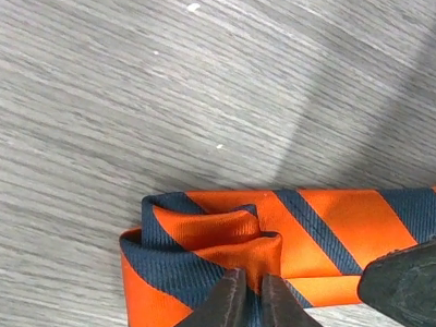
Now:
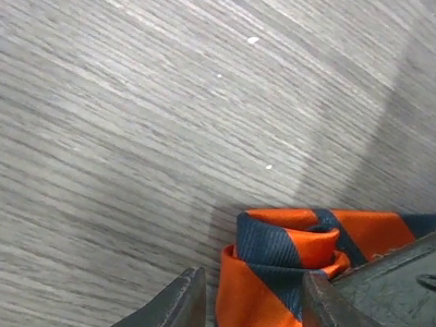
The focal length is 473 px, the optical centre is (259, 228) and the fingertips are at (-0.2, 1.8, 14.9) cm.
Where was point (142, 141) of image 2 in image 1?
[77, 129]
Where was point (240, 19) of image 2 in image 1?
out of view
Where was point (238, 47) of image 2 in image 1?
[175, 17]
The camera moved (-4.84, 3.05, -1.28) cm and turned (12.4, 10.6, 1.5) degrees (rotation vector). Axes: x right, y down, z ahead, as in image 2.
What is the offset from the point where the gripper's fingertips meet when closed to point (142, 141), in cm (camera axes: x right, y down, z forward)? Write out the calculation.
Match in image 1: (77, 129)
Lens distortion: small
Corrected for the turn = (77, 129) rotated by (-12.4, -10.6, -1.5) degrees = (-29, 235)
Disparity in x = -29 − 142 = -171 px
Pixels from centre = -29 − 259 = -288 px
Depth = (focal length × move right − pixels from centre × move ahead) / disparity = (473 × (-4.84) − (-288) × (-1.28)) / (-171) = (-2289.32 − 368.64) / (-171) = -2657.96 / (-171) = 15.5 cm
Right of the camera = (x − centre x) × depth / focal length = (142 − 259) × 15.5 / 473 = -3.8 cm
Down from the camera = (y − centre y) × depth / focal length = (141 − 228) × 15.5 / 473 = -2.9 cm
From the fingertips = (right, down, depth) − fingertips = (-3.8, -2.9, 15.5) − (-0.2, 1.8, 14.9) = (-3.6, -4.7, 0.6) cm
Would closing now pinch that exact spot? no
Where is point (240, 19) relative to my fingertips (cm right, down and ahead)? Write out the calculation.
Match in image 1: out of view, so can't triangulate
Depth by eye ≈ 16.4 cm
Right of the camera = (x − centre x) × depth / focal length = (240 − 259) × 16.4 / 473 = -0.7 cm
Down from the camera = (y − centre y) × depth / focal length = (19 − 228) × 16.4 / 473 = -7.2 cm
From the fingertips = (right, down, depth) − fingertips = (-0.7, -7.2, 16.4) − (-0.2, 1.8, 14.9) = (-0.5, -9.0, 1.5) cm
Would closing now pinch that exact spot? no
